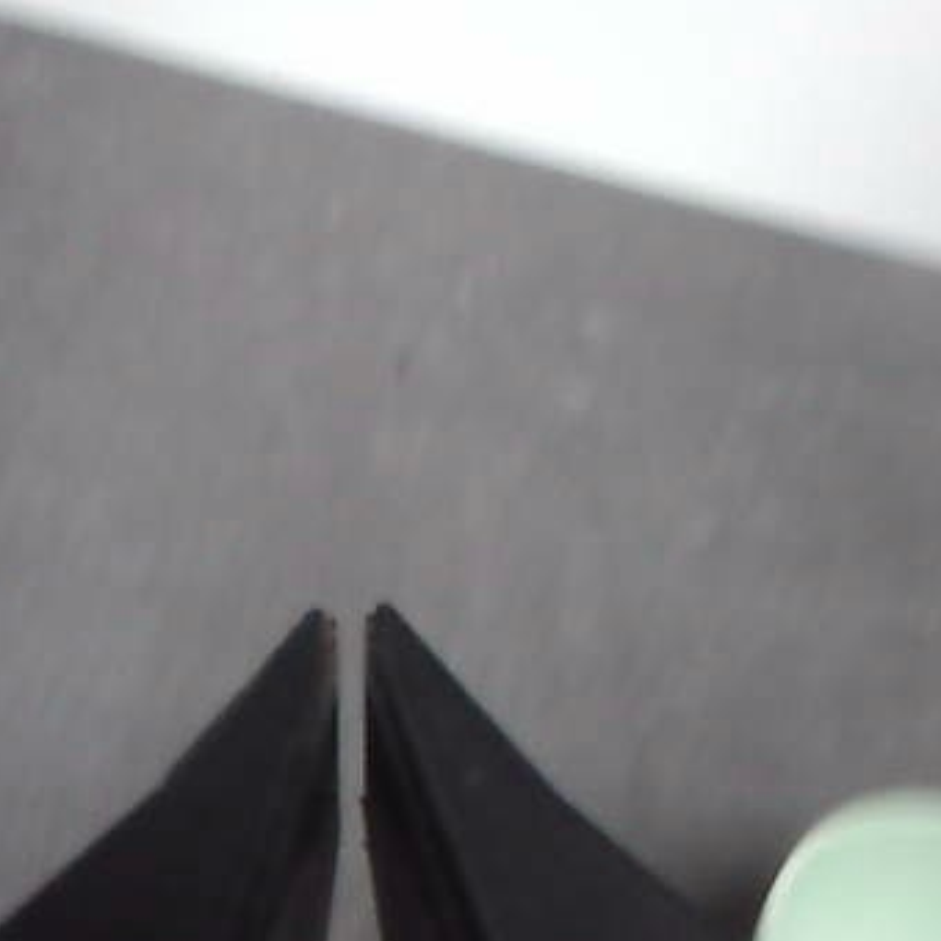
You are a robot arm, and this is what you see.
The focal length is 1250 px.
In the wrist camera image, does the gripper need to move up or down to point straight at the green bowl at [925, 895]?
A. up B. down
B.
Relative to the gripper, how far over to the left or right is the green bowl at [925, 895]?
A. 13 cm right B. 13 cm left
A.
